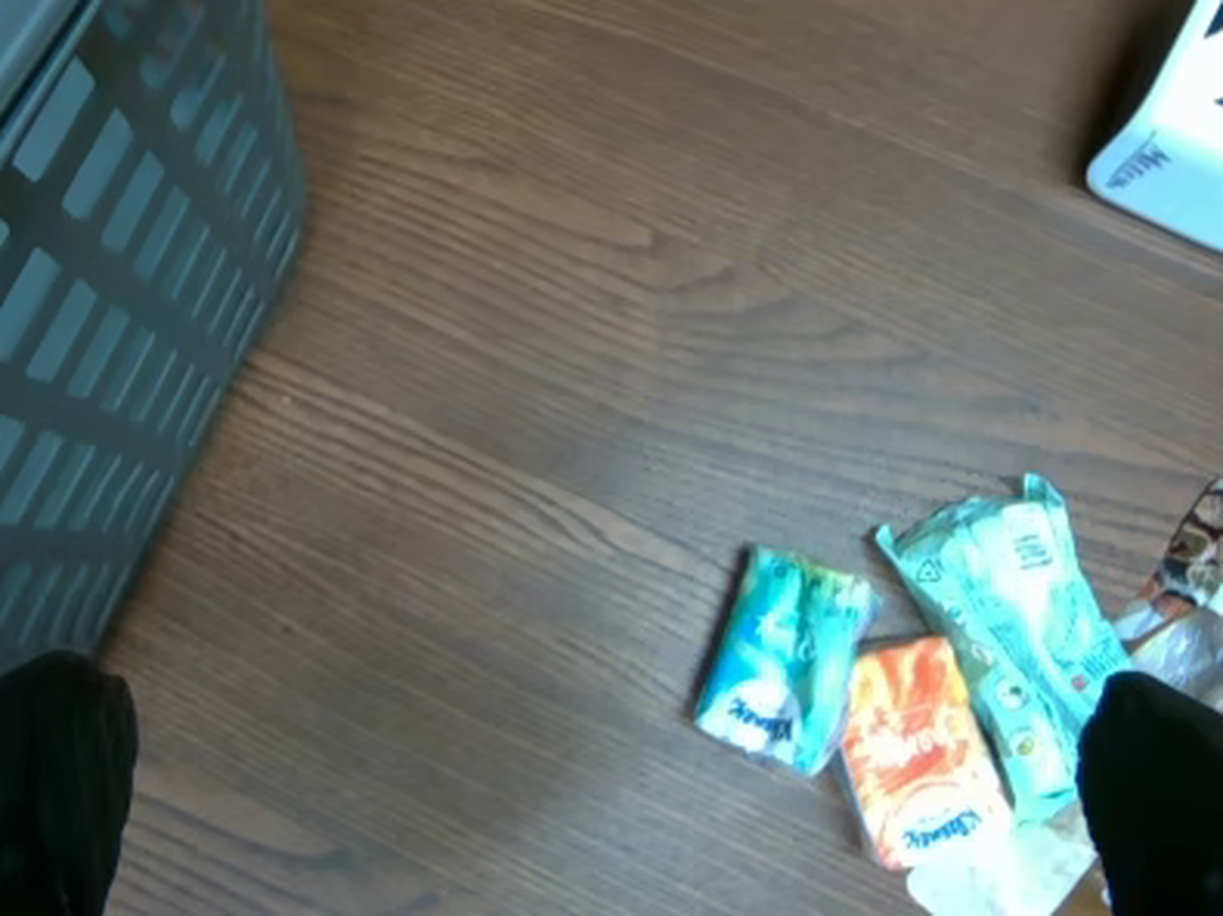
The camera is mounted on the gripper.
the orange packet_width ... 50 mm.
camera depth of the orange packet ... 380 mm.
